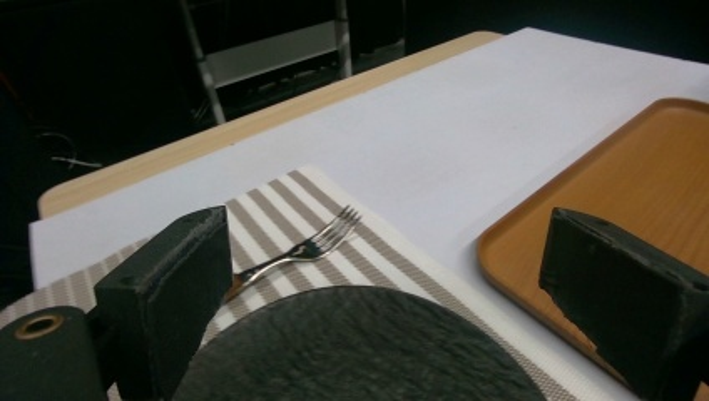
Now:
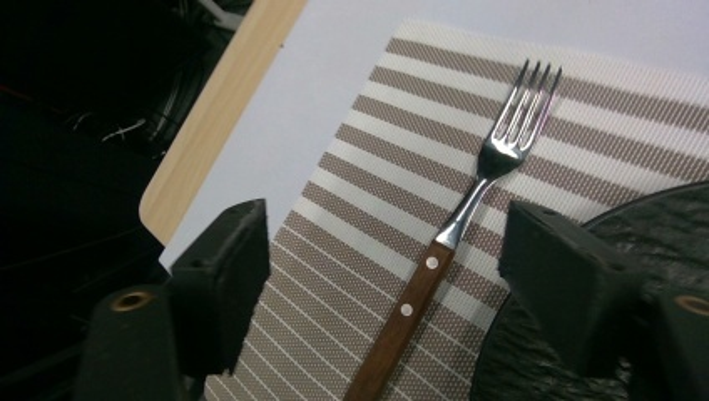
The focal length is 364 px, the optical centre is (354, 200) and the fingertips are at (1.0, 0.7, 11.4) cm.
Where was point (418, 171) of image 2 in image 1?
[257, 240]
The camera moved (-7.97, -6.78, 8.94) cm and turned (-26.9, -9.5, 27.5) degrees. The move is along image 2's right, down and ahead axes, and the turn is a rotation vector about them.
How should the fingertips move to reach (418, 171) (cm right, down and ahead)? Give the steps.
Same point in image 1: (257, 240)
Lens distortion: small
With the camera's turn undone = (257, 240) rotated by (26.9, 9.5, -27.5) degrees = (304, 99)
Disparity in x = 304 - 418 = -114 px
Pixels from centre = 304 - 354 = -50 px
Depth = (focal length · move right - pixels from centre · move ahead) / disparity = (364 · (-7.97) - (-50) · 8.94) / (-114) = (-2901.08 - (-447)) / (-114) = -2454.08 / (-114) = 21.5 cm
Right of the camera = (x - centre x) · depth / focal length = (418 - 354) · 21.5 / 364 = 3.8 cm
Down from the camera = (y - centre y) · depth / focal length = (171 - 200) · 21.5 / 364 = -1.7 cm
Offset = (right, down, depth) - fingertips = (3.8, -1.7, 21.5) - (1.0, 0.7, 11.4) = (2.8, -2.4, 10.1) cm
Is that point where the fingertips would close? no
